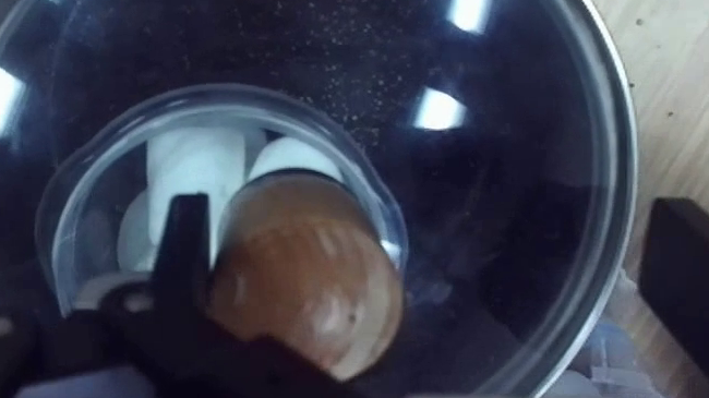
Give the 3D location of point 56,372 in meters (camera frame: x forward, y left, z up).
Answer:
(0.108, 0.041, -0.024)

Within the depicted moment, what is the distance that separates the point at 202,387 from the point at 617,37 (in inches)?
8.68

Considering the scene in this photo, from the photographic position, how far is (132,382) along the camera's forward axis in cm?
11.1

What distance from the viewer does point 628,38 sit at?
0.894 ft

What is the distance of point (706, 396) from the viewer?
0.330 meters

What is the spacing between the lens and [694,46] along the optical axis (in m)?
0.276

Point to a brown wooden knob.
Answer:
(307, 276)

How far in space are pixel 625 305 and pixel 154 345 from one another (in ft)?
0.807

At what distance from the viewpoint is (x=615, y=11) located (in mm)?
269

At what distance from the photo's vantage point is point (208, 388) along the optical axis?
9.2 cm

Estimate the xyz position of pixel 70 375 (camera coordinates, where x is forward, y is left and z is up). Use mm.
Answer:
(109, 39, -24)

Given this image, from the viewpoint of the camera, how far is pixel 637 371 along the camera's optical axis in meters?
0.310

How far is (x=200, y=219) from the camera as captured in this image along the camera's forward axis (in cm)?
14.2
